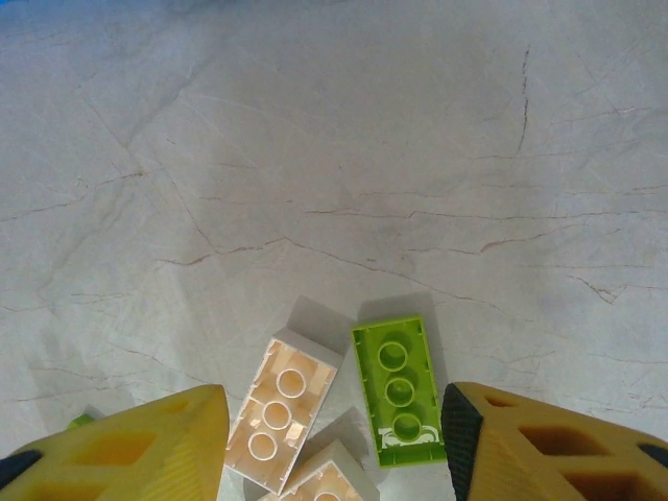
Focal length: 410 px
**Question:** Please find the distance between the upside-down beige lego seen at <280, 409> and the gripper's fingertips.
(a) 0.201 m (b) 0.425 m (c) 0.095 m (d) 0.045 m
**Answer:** (c)

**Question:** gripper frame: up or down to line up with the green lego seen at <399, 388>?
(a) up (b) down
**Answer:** (b)

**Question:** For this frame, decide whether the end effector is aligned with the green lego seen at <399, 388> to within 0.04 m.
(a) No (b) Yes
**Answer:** (a)

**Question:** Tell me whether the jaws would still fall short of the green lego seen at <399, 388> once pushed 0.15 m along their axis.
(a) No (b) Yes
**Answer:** (a)

